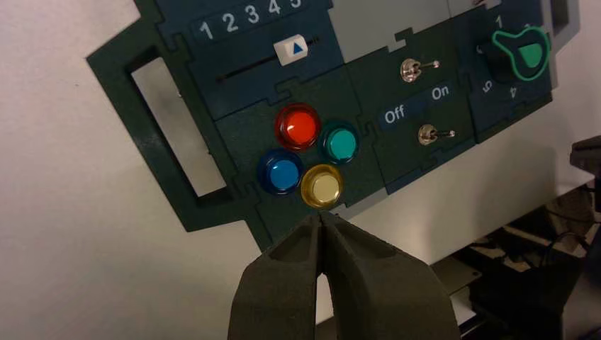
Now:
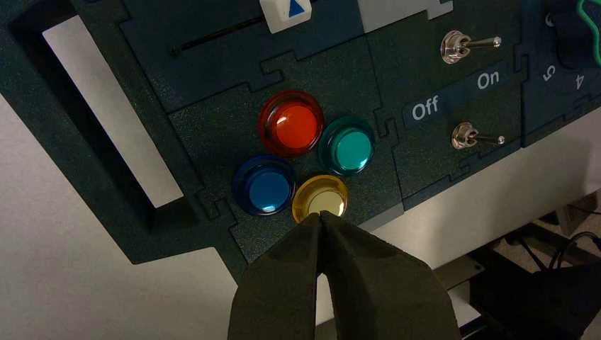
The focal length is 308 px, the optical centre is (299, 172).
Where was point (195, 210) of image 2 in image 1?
[231, 190]
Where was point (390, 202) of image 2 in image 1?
[375, 186]
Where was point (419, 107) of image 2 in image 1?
[389, 113]
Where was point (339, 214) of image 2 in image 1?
[335, 195]
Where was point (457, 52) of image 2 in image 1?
[412, 73]
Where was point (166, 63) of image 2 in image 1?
[214, 87]
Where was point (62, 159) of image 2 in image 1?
[146, 152]
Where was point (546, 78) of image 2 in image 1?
[485, 90]
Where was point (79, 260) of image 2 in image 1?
[130, 252]
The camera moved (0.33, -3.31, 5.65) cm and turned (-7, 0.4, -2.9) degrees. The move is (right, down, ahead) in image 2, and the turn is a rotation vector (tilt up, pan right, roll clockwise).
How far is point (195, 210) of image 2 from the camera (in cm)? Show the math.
Same point in image 1: (231, 190)
Lens distortion: small
With the camera's turn undone = (231, 190) rotated by (7, -0.4, 2.9) degrees = (229, 149)
Parallax in y = 149 - 210 = -61 px
Pixels from centre = 149 - 172 = -23 px
Depth = (focal length × move down - pixels from centre × move ahead) / parallax = (308 × (-3.31) - (-23) × 5.65) / (-61) = (-1019.48 - (-129.95)) / (-61) = -889.53 / (-61) = 14.6 cm
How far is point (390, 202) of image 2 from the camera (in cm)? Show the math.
Same point in image 1: (375, 186)
Lens distortion: small
With the camera's turn undone = (375, 186) rotated by (7, -0.4, 2.9) degrees = (373, 152)
Parallax in y = 152 - 202 = -50 px
Pixels from centre = 152 - 172 = -20 px
Depth = (focal length × move down - pixels from centre × move ahead) / parallax = (308 × (-3.31) - (-20) × 5.65) / (-50) = (-1019.48 - (-113)) / (-50) = -906.48 / (-50) = 18.1 cm
